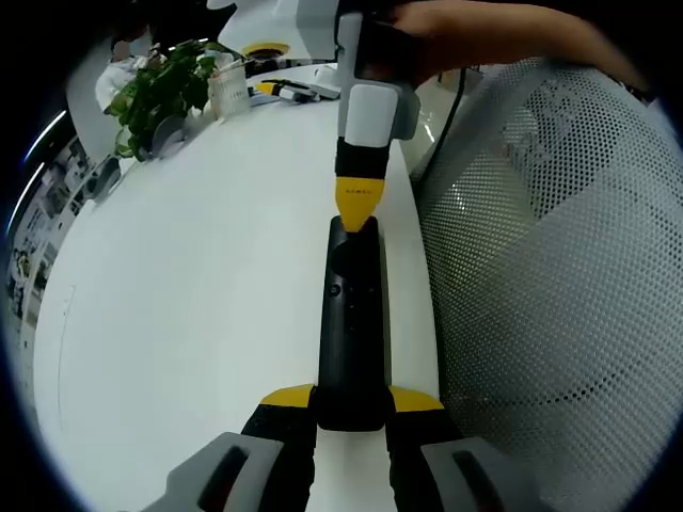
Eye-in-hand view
* **depth to the point at (x=331, y=328) (mm):** 135
* **camera-to-point at (x=221, y=287) distance (mm):** 160
* **dist the point at (x=216, y=227) to the point at (x=496, y=153) (mm):** 256
